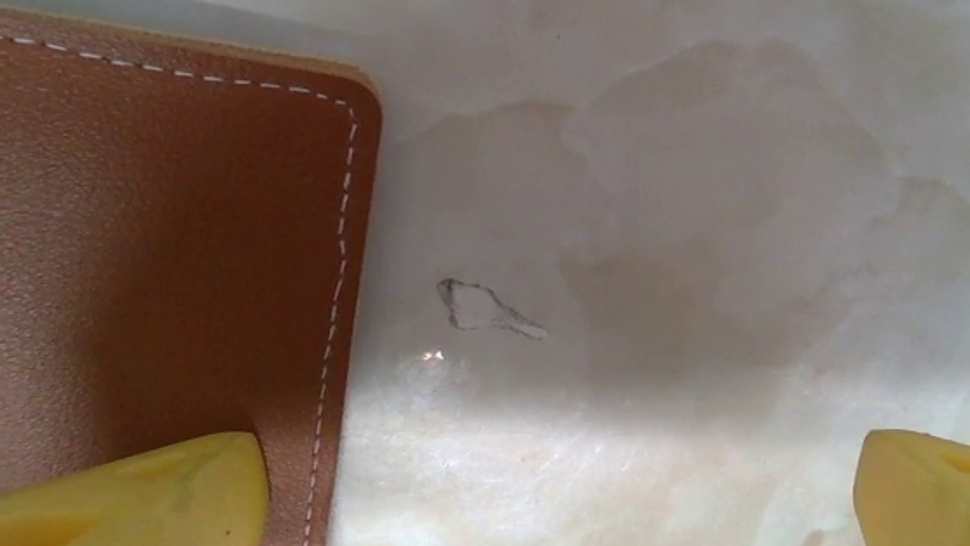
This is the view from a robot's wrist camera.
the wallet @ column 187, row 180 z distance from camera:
8 cm.
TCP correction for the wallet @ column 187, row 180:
Left: 5 cm, then up: 4 cm.
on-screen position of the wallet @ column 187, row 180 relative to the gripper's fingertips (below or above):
Above.
